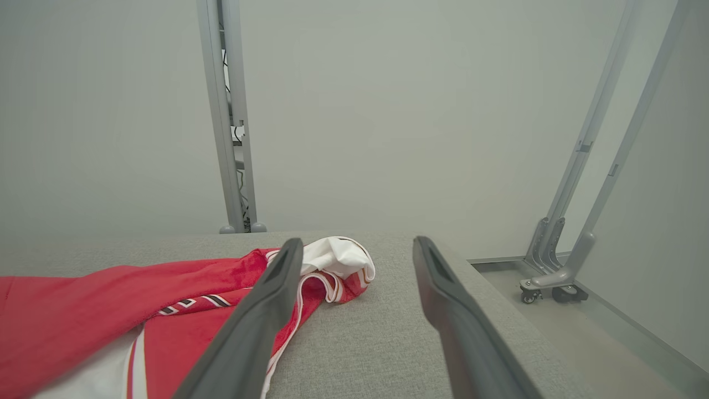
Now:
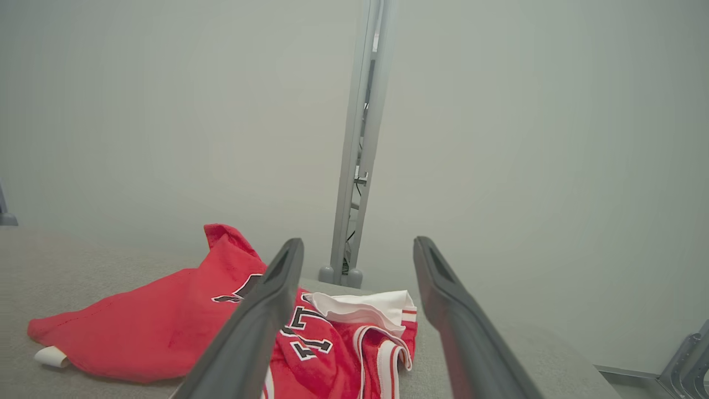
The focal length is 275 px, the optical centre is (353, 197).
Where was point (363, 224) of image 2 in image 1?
[253, 181]
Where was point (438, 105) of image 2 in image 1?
[301, 45]
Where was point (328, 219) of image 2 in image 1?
[214, 179]
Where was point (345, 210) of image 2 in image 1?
[231, 168]
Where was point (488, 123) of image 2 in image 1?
[352, 61]
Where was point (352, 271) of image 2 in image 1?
[254, 226]
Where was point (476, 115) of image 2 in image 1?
[339, 53]
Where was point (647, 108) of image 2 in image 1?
[481, 35]
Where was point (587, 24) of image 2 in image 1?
out of view
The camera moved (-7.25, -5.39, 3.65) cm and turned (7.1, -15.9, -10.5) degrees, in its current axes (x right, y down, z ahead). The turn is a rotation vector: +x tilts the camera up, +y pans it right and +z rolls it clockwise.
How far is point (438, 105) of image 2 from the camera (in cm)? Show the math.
Same point in image 1: (301, 45)
Lens distortion: small
Corrected for the turn = (301, 45) rotated by (-7.1, 15.9, 10.5) degrees = (402, 87)
Disparity in x = 402 − 438 = -36 px
Pixels from centre = 402 − 353 = 49 px
Depth = (focal length × move right − pixels from centre × move ahead) / disparity = (275 × (-7.25) − 49 × 3.65) / (-36) = (-1993.75 − 178.85) / (-36) = -2172.6 / (-36) = 60.3 cm
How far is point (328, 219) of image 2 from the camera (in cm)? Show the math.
Same point in image 1: (214, 179)
Lens distortion: small
Corrected for the turn = (214, 179) rotated by (-7.1, 15.9, 10.5) degrees = (302, 197)
Disparity in x = 302 − 328 = -26 px
Pixels from centre = 302 − 353 = -51 px
Depth = (focal length × move right − pixels from centre × move ahead) / disparity = (275 × (-7.25) − (-51) × 3.65) / (-26) = (-1993.75 − (-186.15)) / (-26) = -1807.6 / (-26) = 69.5 cm
